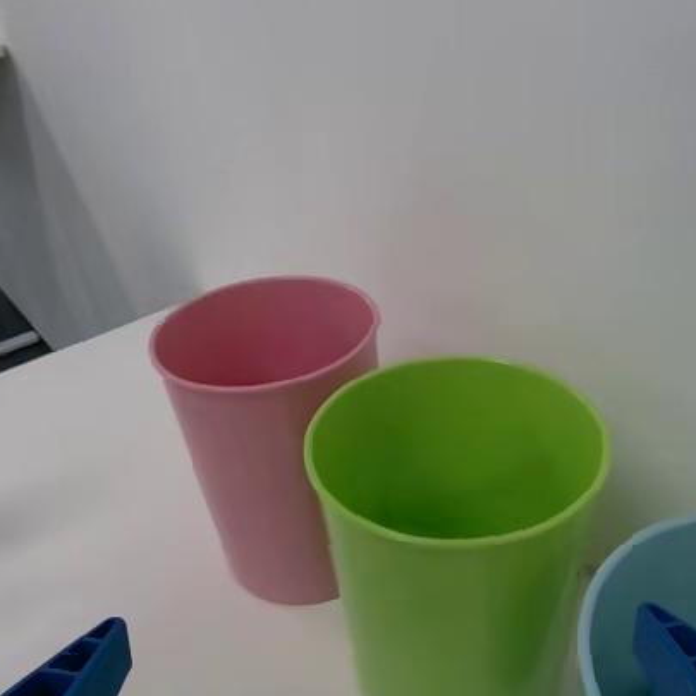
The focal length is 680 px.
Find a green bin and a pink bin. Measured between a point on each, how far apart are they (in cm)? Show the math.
Green bin: pixel (492, 600), depth ≈ 33.6 cm
Pink bin: pixel (268, 353), depth ≈ 58.1 cm
Gap in the image plane ≈ 21.6 cm
Depth gap = 58.1 - 33.6 = 24.5 cm
Total distance = √(gap in the image plane² + depth gap²) = √(21.6² + 24.5²) = 32.7 cm
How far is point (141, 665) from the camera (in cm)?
52.8
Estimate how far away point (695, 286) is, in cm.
38.5
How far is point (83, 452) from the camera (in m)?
0.752
